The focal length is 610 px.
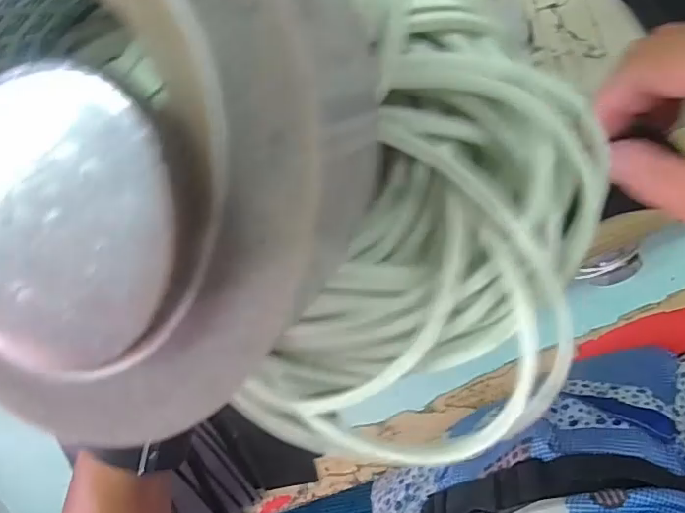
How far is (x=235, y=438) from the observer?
0.480 meters

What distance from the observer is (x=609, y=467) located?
0.285m

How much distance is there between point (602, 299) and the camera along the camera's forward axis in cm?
40.2

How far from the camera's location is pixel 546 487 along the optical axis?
29.1 cm

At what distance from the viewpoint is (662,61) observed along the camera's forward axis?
15.2 cm

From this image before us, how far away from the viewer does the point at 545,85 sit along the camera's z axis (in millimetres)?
60

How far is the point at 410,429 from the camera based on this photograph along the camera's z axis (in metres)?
0.458
